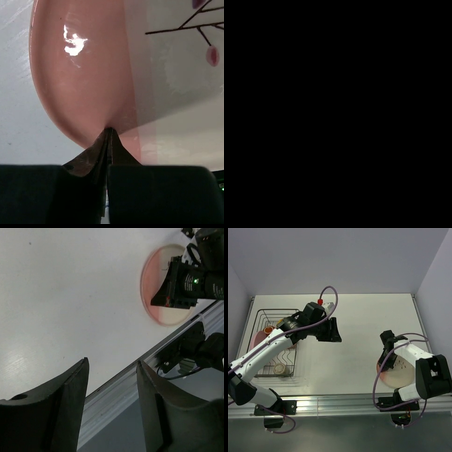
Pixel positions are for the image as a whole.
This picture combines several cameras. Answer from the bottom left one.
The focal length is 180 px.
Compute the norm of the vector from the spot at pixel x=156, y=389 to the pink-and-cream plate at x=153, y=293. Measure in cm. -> 39.9 centimetres
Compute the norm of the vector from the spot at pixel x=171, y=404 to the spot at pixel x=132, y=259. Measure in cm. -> 40.7 centimetres
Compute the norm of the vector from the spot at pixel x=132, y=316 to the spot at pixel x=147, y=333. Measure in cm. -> 6.7 centimetres
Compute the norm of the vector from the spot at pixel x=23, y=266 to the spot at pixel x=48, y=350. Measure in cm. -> 15.3 centimetres
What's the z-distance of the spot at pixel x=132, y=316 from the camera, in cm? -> 43.8 centimetres
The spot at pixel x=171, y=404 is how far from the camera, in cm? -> 5.9 centimetres
